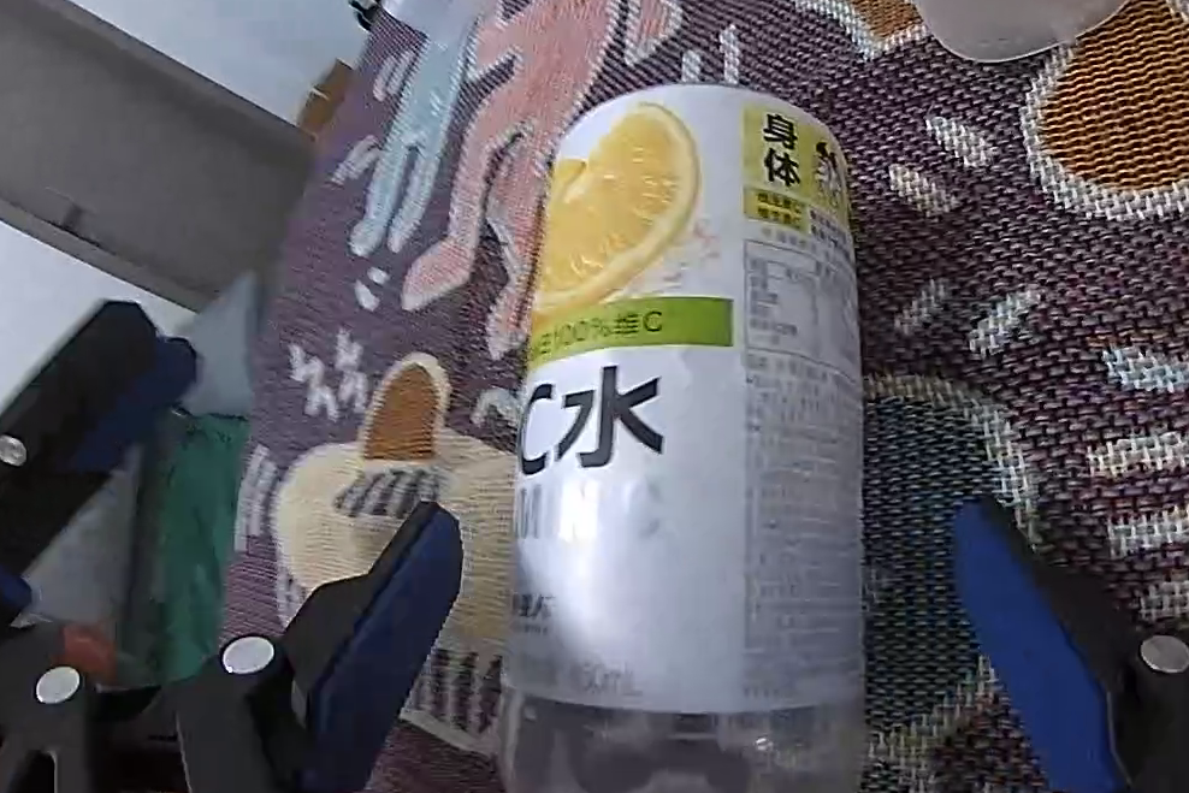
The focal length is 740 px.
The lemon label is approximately 5.6 cm in width.
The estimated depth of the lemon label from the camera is 10.4 cm.
